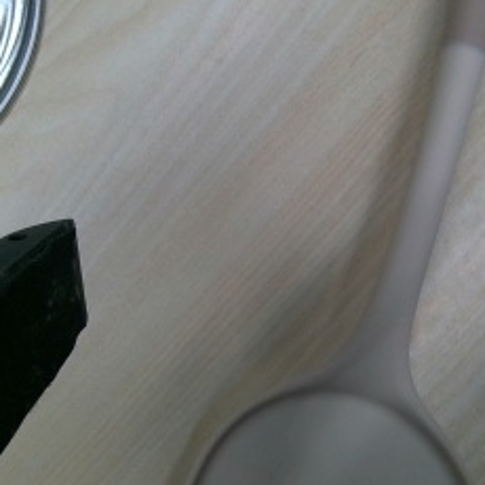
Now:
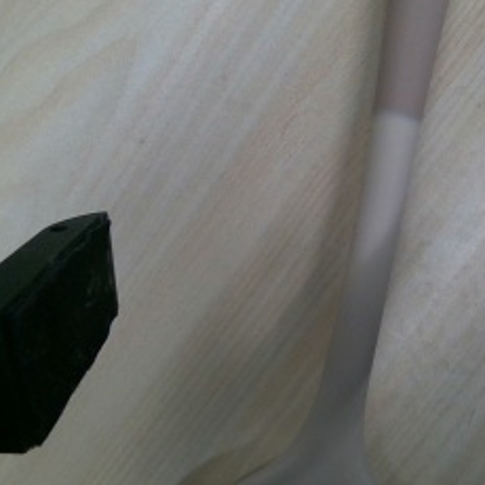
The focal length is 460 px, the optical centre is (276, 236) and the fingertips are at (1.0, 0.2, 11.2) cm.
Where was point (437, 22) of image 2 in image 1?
out of view
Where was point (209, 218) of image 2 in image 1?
[277, 136]
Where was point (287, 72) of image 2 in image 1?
[361, 9]
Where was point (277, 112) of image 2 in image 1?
[348, 46]
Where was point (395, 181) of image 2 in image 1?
[456, 113]
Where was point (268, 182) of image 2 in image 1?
[335, 108]
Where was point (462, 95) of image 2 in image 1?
out of view
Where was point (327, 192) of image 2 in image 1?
[389, 123]
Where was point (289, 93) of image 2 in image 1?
[362, 28]
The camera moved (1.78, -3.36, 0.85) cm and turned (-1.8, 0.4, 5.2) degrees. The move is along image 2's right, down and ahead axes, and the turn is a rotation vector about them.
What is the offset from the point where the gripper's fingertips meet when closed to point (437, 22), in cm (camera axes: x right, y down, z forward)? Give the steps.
In image 1: out of view, so can't triangulate
Depth by eye ≈ 14.9 cm
Right of the camera = (x - centre x) · depth / focal length = (437 - 276) · 14.9 / 460 = 5.2 cm
Down from the camera = (y - centre y) · depth / focal length = (22 - 236) · 14.9 / 460 = -6.9 cm
Offset = (right, down, depth) - fingertips = (5.2, -6.9, 14.9) - (1.0, 0.2, 11.2) = (4.2, -7.1, 3.7) cm
Would the fingertips close on that exact spot? no
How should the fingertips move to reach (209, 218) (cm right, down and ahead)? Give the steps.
In image 1: (277, 136)
Lens distortion: small
With the camera's turn undone = (277, 136) rotated by (1.8, -0.4, -5.2) degrees = (264, 121)
Shift in y = 121 - 218 = -97 px
Pixels from centre = 121 - 236 = -115 px
Depth = (focal length · move down - pixels from centre · move ahead) / shift = (460 · (-3.36) - (-115) · 0.85) / (-97) = (-1545.6 - (-97.75)) / (-97) = -1447.85 / (-97) = 14.9 cm
Right of the camera = (x - centre x) · depth / focal length = (209 - 276) · 14.9 / 460 = -2.2 cm
Down from the camera = (y - centre y) · depth / focal length = (218 - 236) · 14.9 / 460 = -0.6 cm
Offset = (right, down, depth) - fingertips = (-2.2, -0.6, 14.9) - (1.0, 0.2, 11.2) = (-3.2, -0.8, 3.7) cm
Would the fingertips close on that exact spot? no
